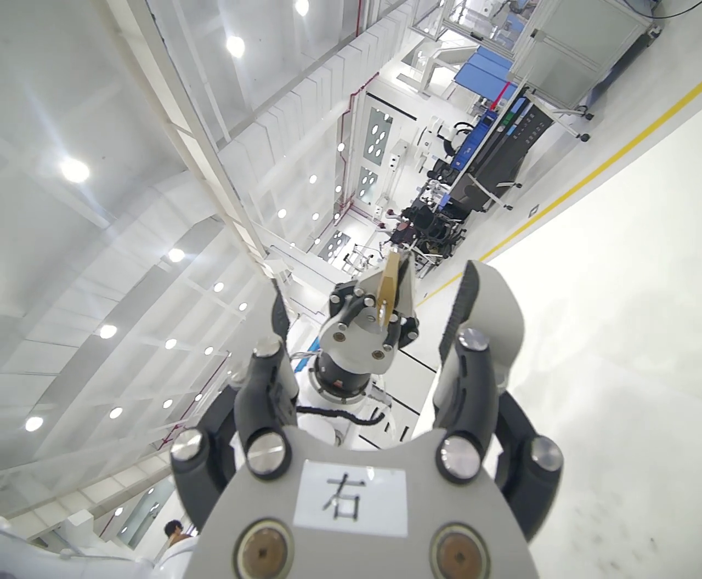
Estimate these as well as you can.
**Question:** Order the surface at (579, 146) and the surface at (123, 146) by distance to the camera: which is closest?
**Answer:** the surface at (579, 146)

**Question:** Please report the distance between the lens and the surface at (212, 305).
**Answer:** 17.6 ft

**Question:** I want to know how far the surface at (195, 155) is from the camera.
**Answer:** 11.1 ft

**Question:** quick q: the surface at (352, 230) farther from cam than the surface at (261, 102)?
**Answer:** yes

